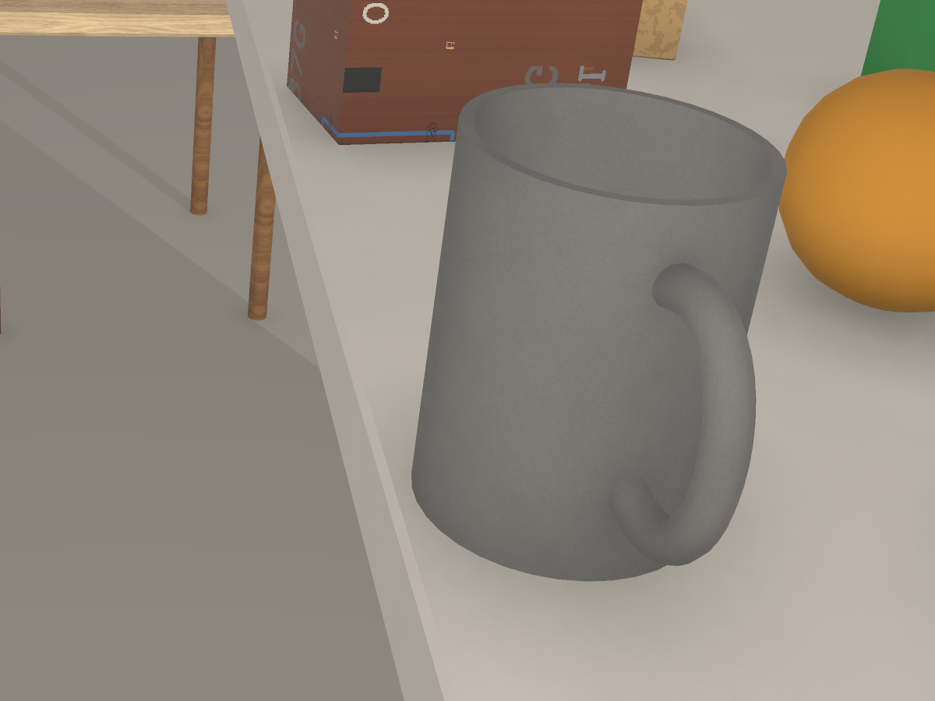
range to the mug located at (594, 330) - 307 mm
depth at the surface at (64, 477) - 1816 mm
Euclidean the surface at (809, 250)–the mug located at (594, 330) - 184 mm
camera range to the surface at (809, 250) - 470 mm
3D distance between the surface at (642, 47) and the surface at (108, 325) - 1581 mm
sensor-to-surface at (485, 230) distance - 310 mm
